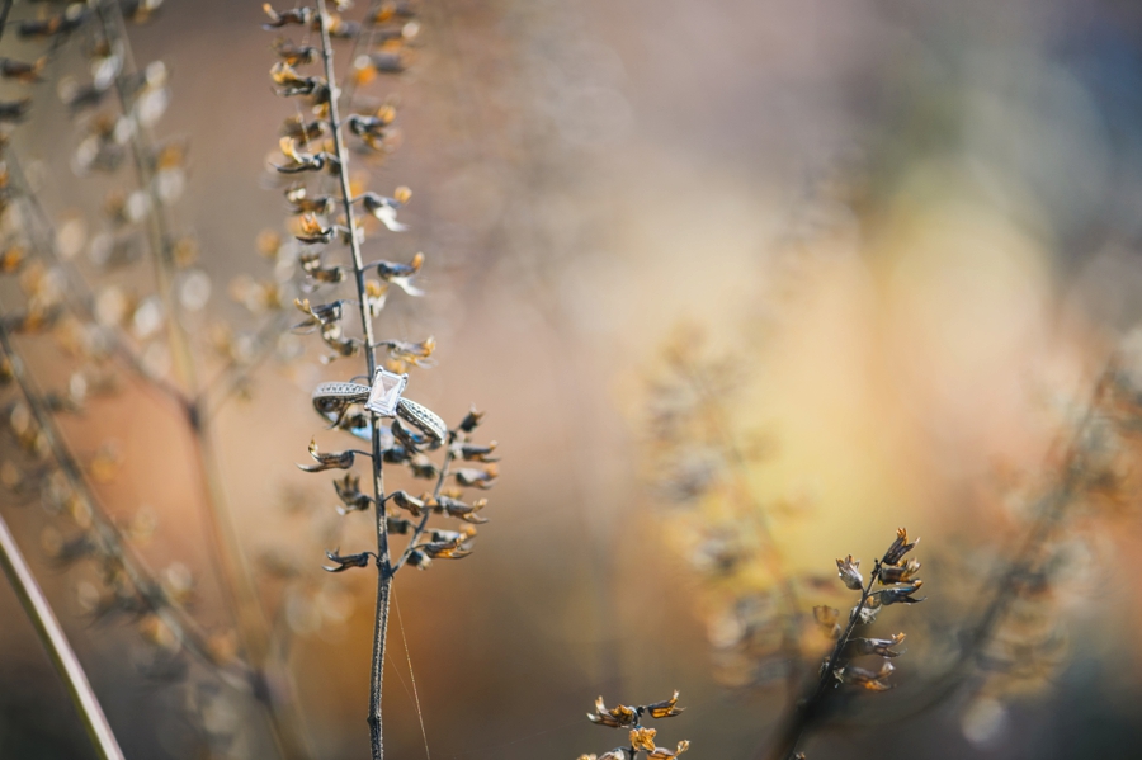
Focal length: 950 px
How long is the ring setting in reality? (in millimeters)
19 mm
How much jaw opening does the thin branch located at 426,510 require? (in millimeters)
1 mm
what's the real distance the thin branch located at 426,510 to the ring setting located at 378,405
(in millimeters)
22 mm
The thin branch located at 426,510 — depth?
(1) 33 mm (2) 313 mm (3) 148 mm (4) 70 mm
(3)
